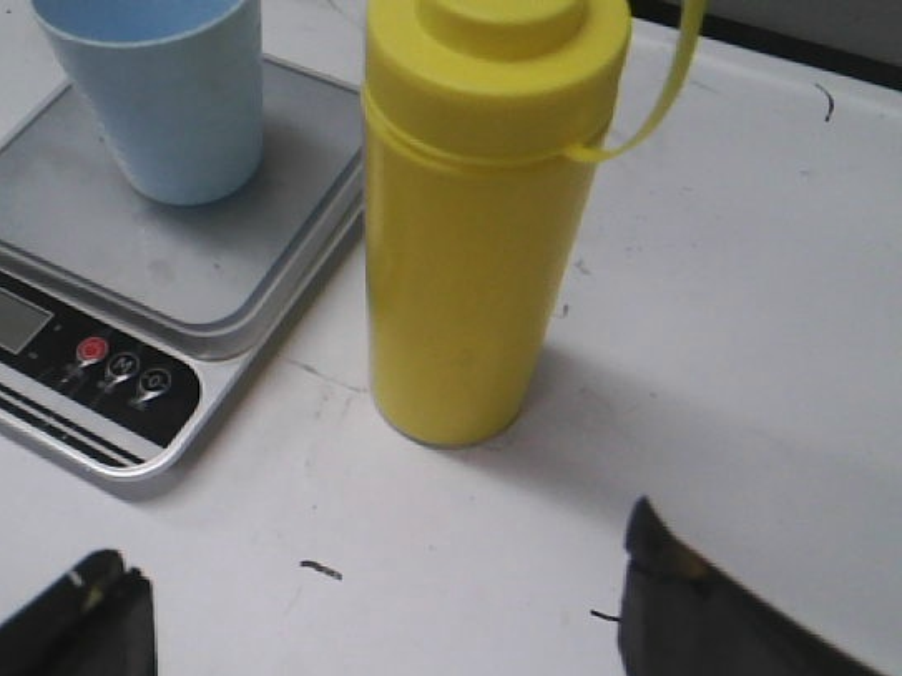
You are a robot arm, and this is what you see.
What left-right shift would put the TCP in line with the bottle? 23 mm right
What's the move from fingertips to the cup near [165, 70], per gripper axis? 67 mm left, 71 mm up and 178 mm forward
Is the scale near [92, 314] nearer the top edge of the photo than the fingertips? yes
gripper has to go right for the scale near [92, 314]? no
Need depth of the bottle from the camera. ~176 mm
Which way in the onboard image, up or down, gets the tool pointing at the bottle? up
